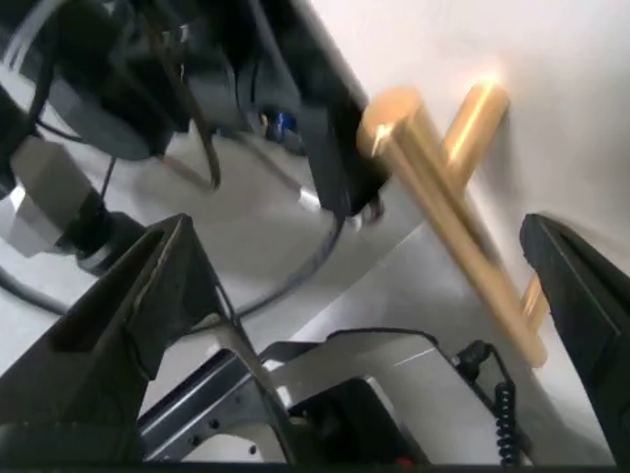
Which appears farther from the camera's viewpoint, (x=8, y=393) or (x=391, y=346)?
(x=391, y=346)

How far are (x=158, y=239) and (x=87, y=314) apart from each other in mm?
28

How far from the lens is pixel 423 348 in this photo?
21.49 inches

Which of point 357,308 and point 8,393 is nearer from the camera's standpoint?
point 8,393

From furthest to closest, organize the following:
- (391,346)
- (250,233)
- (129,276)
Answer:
(250,233) → (391,346) → (129,276)

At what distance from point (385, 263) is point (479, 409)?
0.44 m

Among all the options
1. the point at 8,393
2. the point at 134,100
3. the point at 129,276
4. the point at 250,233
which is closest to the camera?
the point at 8,393

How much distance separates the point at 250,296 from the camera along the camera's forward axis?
0.83 m

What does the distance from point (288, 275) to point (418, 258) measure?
265mm

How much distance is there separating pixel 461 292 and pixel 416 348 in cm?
27.9

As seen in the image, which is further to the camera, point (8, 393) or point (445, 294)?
point (445, 294)

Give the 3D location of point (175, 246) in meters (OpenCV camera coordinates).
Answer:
(-0.037, 0.003, 0.117)

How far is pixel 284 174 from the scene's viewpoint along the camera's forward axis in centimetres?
71.8

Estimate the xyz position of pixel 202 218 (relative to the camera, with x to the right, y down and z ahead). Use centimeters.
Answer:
(-18.4, -2.9, 71.4)

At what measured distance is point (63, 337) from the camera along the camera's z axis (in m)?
0.09

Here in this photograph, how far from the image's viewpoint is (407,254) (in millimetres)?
890

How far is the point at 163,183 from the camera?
0.65 metres

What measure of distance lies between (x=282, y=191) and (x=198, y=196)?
13.8 cm

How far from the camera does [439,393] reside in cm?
51.7

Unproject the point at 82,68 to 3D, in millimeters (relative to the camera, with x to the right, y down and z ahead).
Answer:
(-133, -96, 249)

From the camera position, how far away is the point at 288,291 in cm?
86.0

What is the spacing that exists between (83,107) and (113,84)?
24 millimetres

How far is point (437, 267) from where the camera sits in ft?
2.75
